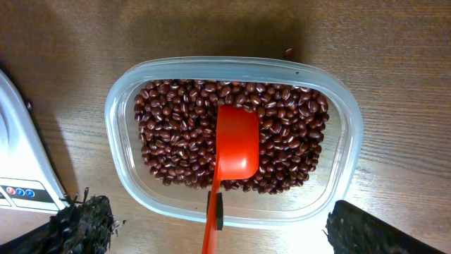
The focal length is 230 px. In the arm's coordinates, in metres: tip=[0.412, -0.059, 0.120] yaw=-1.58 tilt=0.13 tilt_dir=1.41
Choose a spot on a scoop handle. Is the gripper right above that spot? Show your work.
Scoop handle: at (210, 235)
Where the gripper would land: (236, 142)
Offset right in the picture ≈ -0.006 m
Offset up in the picture ≈ -0.014 m
Picture right, in the arm's axes = (cos(yaw), sin(yaw)) = (cos(-1.58), sin(-1.58)) = (-0.009, -1.000)
Picture up, in the arm's axes = (-sin(yaw), cos(yaw)) = (1.000, -0.009)
Move = offset right * picture right + offset up * picture up = -0.006 * (-0.009, -1.000) + (-0.014) * (1.000, -0.009) = (-0.014, 0.006) m
Goal = tip + move = (0.412, -0.059) + (-0.014, 0.006) = (0.398, -0.053) m
Distance to move = sqrt((-0.014)^2 + 0.006^2) = 0.015 m
Lined up (within 0.02 m)? 0.015 < 0.02, so yes
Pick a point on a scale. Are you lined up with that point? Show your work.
Scale: at (32, 190)
Where the gripper would land: (236, 142)
Offset right in the picture ≈ -0.252 m
Offset up in the picture ≈ -0.113 m
Picture right, in the arm's axes = (cos(yaw), sin(yaw)) = (cos(-1.58), sin(-1.58)) = (-0.009, -1.000)
Picture up, in the arm's axes = (-sin(yaw), cos(yaw)) = (1.000, -0.009)
Move = offset right * picture right + offset up * picture up = -0.252 * (-0.009, -1.000) + (-0.113) * (1.000, -0.009) = (-0.111, 0.253) m
Goal = tip + move = (0.412, -0.059) + (-0.111, 0.253) = (0.301, 0.194) m
Distance to move = sqrt((-0.111)^2 + 0.253^2) = 0.276 m
Lined up (within 0.02 m)? 0.276 >= 0.02, so no
